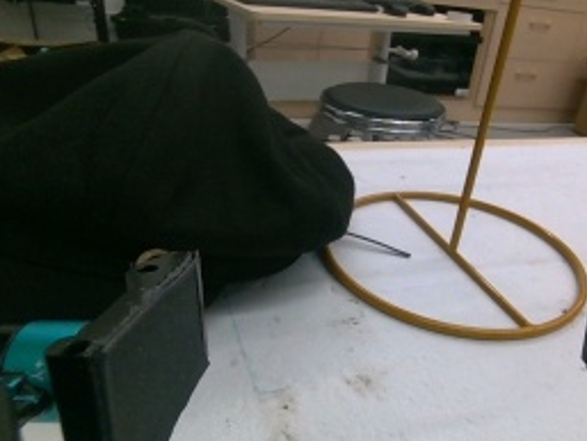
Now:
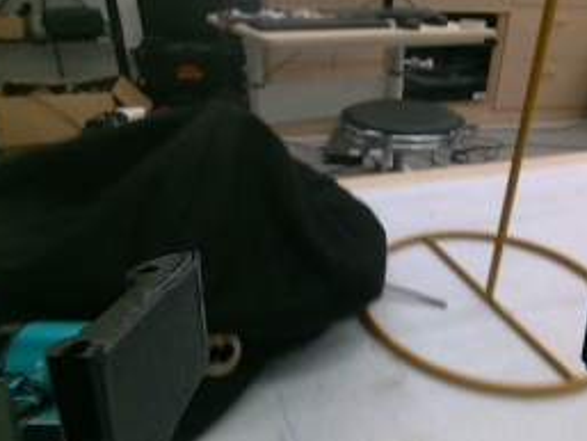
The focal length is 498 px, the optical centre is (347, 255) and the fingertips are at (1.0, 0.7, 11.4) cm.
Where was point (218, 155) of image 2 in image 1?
[186, 73]
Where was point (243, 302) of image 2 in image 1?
[201, 218]
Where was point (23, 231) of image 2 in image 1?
out of view
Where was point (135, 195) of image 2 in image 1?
[95, 102]
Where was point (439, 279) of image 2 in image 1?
[405, 233]
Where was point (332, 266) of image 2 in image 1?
[296, 194]
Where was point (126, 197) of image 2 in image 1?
[85, 104]
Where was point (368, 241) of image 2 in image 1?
[335, 178]
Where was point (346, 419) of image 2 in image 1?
[300, 349]
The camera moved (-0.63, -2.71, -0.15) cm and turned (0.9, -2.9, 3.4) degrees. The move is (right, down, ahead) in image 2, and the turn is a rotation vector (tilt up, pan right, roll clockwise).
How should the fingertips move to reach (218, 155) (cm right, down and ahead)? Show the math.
Match in image 1: (186, 73)
Lens distortion: small
Without the rotation = (186, 73) rotated by (-0.9, 2.9, -3.4) degrees = (204, 93)
Parallax in y = 93 - 155 = -62 px
Pixels from centre = 93 - 255 = -162 px
Depth = (focal length * move down - pixels from centre * move ahead) / parallax = (498 * (-2.71) - (-162) * (-0.15)) / (-62) = (-1349.58 - 24.3) / (-62) = -1373.88 / (-62) = 22.2 cm
Right of the camera = (x - centre x) * depth / focal length = (218 - 347) * 22.2 / 498 = -5.8 cm
Down from the camera = (y - centre y) * depth / focal length = (155 - 255) * 22.2 / 498 = -4.5 cm
From the fingertips = (right, down, depth) - fingertips = (-5.8, -4.5, 22.2) - (1.0, 0.7, 11.4) = (-6.8, -5.2, 10.8) cm
If I closed now, would that point be between the fingertips? no
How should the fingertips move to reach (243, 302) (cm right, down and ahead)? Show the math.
Match in image 1: (201, 218)
Lens distortion: small
Without the rotation = (201, 218) rotated by (-0.9, 2.9, -3.4) degrees = (226, 234)
Parallax in y = 234 - 302 = -68 px
Pixels from centre = 234 - 255 = -21 px
Depth = (focal length * move down - pixels from centre * move ahead) / parallax = (498 * (-2.71) - (-21) * (-0.15)) / (-68) = (-1349.58 - 3.15) / (-68) = -1352.73 / (-68) = 19.9 cm
Right of the camera = (x - centre x) * depth / focal length = (243 - 347) * 19.9 / 498 = -4.2 cm
Down from the camera = (y - centre y) * depth / focal length = (302 - 255) * 19.9 / 498 = 1.9 cm
From the fingertips = (right, down, depth) - fingertips = (-4.2, 1.9, 19.9) - (1.0, 0.7, 11.4) = (-5.2, 1.2, 8.5) cm
If I closed now, would that point be between the fingertips? no
